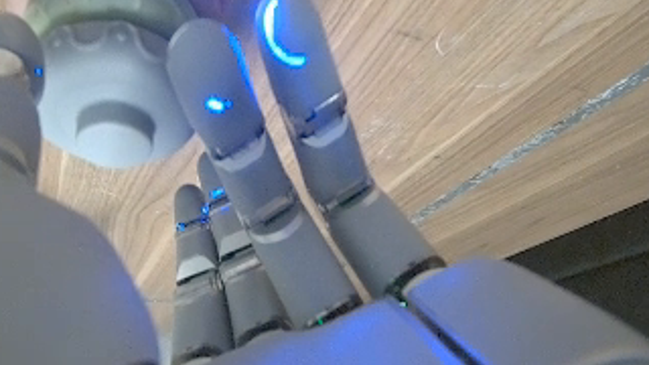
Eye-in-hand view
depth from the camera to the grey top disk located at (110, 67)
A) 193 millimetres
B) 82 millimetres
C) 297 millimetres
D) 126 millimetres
D
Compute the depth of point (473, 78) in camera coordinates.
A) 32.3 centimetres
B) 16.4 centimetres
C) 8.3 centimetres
A
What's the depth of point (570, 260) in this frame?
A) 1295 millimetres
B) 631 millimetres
B
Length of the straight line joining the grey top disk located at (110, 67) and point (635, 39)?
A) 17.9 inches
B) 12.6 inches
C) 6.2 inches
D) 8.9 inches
B
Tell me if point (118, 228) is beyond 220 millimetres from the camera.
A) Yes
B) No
A
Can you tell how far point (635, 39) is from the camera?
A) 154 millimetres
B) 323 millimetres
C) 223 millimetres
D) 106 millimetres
B
